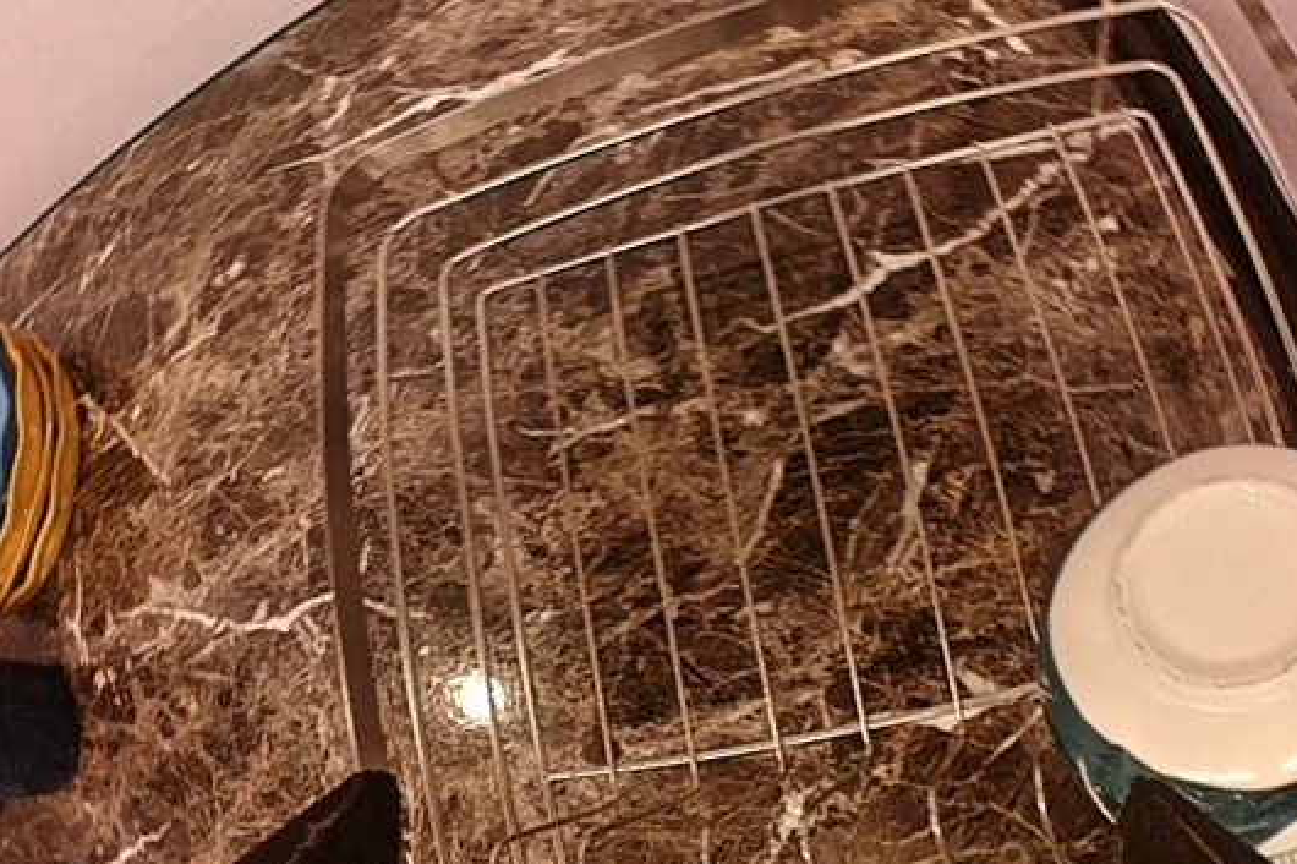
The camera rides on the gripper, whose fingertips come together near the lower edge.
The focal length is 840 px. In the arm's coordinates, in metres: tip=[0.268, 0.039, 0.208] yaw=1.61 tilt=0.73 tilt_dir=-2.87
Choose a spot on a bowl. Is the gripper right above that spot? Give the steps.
Bowl: at (1244, 625)
Going straight down, the gripper lands at: (877, 701)
Error right in the image: about 0.094 m
Error up in the image: about 0.021 m
Image right, in the arm's axes = (cos(yaw), sin(yaw)) = (cos(1.61), sin(1.61)) = (-0.039, 0.999)
Image up, in the arm's axes = (-sin(yaw), cos(yaw)) = (-0.999, -0.039)
Move = error right * image right + error up * image up = 0.094 * (-0.039, 0.999) + 0.021 * (-0.999, -0.039) = (-0.025, 0.093) m
Goal = tip + move = (0.268, 0.039) + (-0.025, 0.093) = (0.243, 0.132) m
Length of the move = sqrt((-0.025)^2 + 0.093^2) = 0.096 m
Lined up (within 0.02 m)? 0.096 >= 0.02, so no
